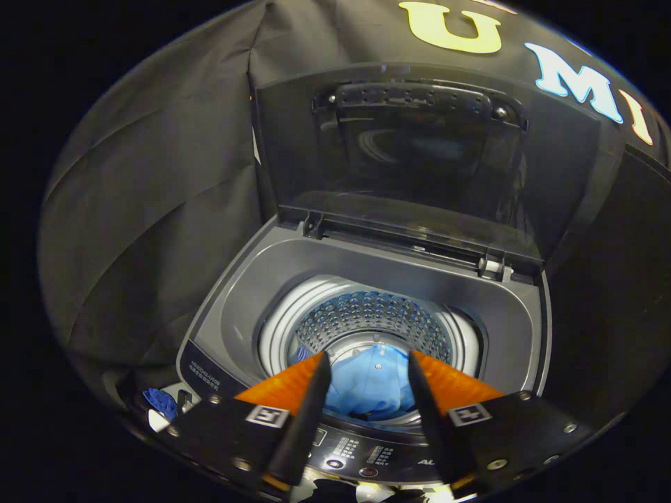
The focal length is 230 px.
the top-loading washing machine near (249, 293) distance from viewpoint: 27.1 cm
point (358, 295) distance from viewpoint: 28.8 cm
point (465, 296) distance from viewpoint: 22.5 cm
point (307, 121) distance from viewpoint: 20.9 cm
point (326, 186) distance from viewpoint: 26.2 cm
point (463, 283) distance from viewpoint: 21.7 cm
